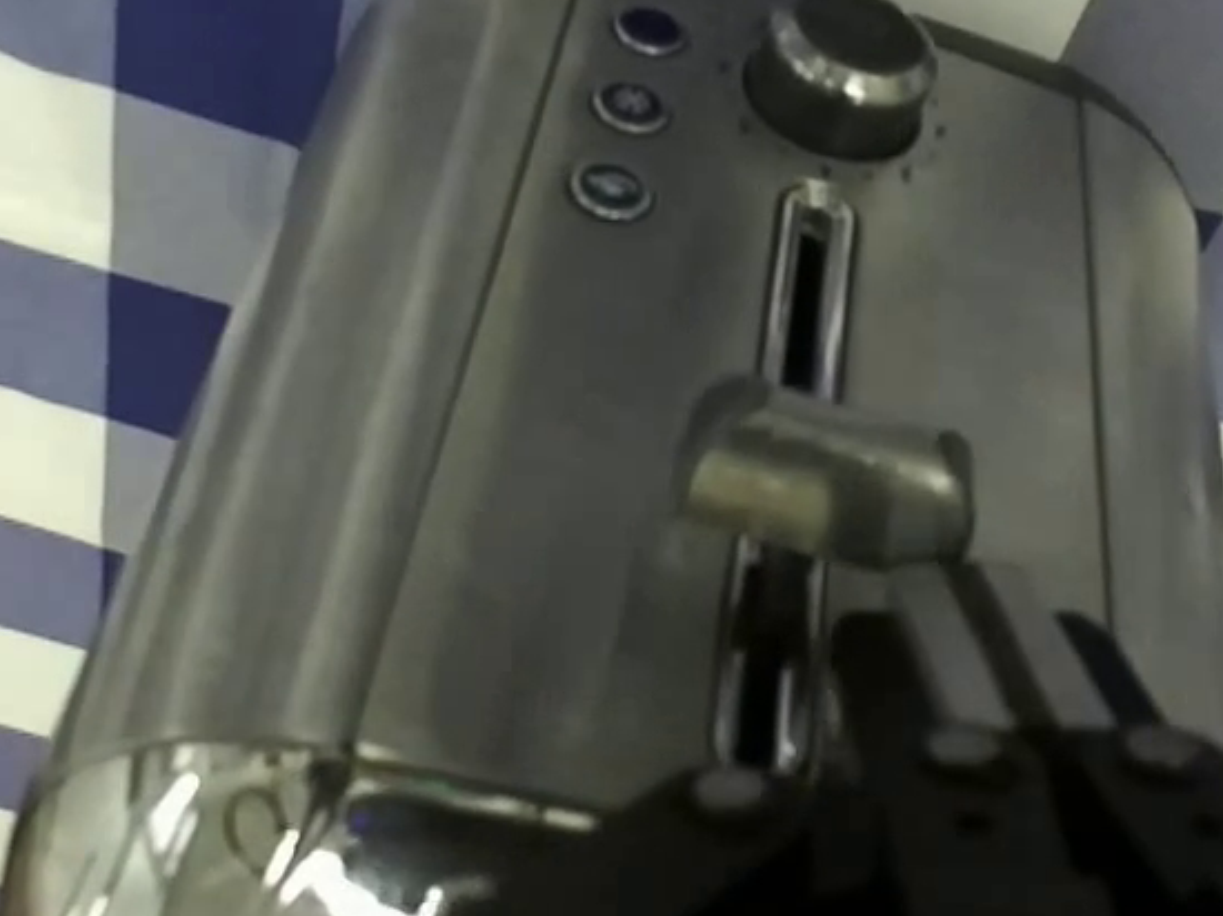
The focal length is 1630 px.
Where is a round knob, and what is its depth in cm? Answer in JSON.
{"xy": [843, 70], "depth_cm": 22.0}
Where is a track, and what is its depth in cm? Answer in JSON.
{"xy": [806, 292], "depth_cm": 20.9}
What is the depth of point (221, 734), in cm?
16.7
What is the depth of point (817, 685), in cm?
17.2
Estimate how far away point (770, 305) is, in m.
0.204
